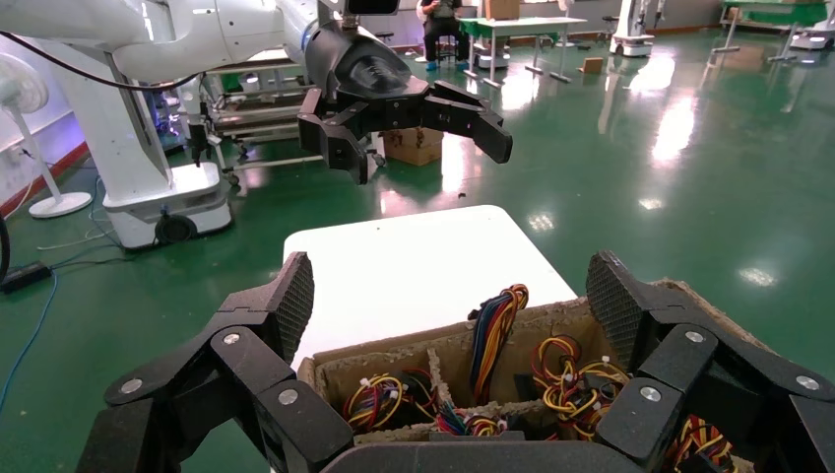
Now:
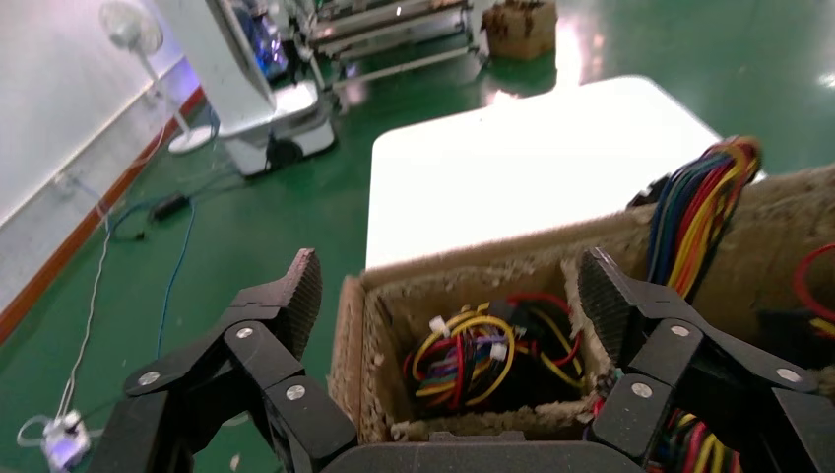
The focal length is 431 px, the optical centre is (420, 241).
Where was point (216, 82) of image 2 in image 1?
[110, 153]
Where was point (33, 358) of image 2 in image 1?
out of view
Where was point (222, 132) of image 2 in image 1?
[107, 202]
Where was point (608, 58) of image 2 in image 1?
[485, 171]
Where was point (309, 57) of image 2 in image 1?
[216, 142]
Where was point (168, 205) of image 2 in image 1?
[24, 275]
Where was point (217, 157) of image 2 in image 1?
[92, 226]
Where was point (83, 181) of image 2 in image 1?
out of view
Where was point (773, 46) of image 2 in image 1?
[598, 181]
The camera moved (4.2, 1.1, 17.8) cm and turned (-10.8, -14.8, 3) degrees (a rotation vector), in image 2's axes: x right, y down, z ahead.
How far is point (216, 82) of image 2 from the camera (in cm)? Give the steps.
Same point in image 1: (110, 153)
Lens distortion: small
Corrected for the turn = (110, 153) rotated by (10.8, 14.8, -3) degrees = (239, 95)
Shift in x = 239 − 216 = 23 px
Pixels from centre = 239 − 420 = -181 px
Depth = (focal length × move right − pixels from centre × move ahead) / shift = (431 × 4.2 − (-181) × 17.8) / 23 = (1810.2 − (-3221.8)) / 23 = 5032 / 23 = 218.8 cm
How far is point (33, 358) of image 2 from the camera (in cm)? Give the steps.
Same point in image 1: out of view, so can't triangulate
Depth by eye ≈ 188.3 cm
